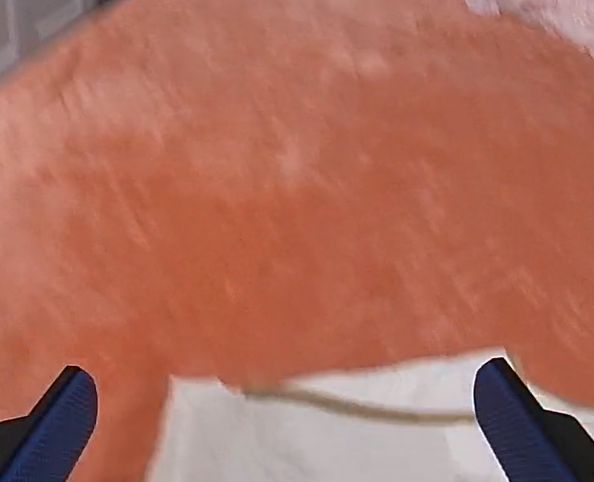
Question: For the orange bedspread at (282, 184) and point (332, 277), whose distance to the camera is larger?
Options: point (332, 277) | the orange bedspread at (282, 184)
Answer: the orange bedspread at (282, 184)

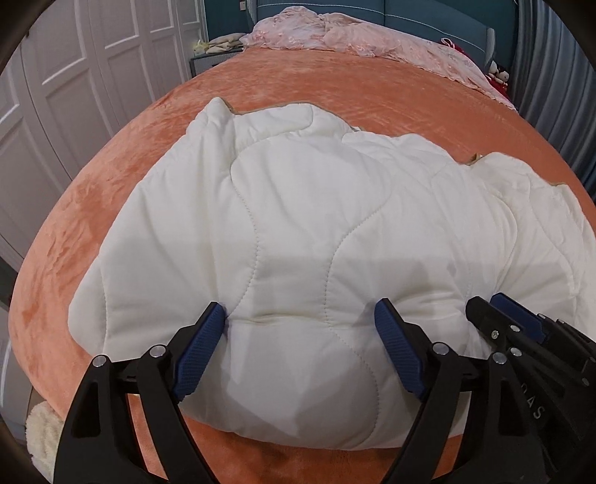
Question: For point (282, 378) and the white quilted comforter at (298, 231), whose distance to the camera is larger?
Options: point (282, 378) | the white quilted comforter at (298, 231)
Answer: the white quilted comforter at (298, 231)

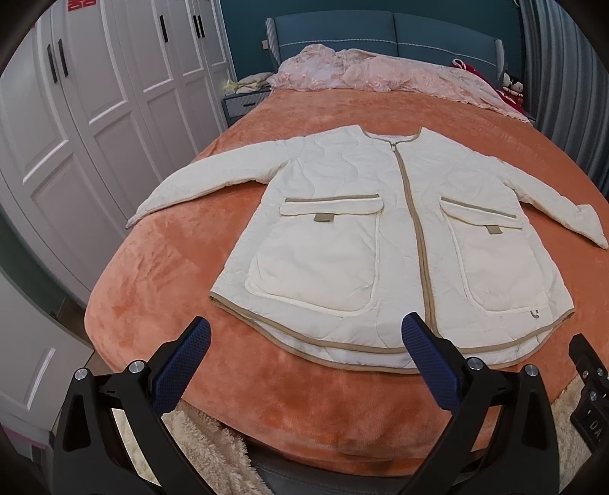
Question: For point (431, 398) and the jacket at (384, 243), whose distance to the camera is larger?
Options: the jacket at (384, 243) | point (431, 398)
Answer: the jacket at (384, 243)

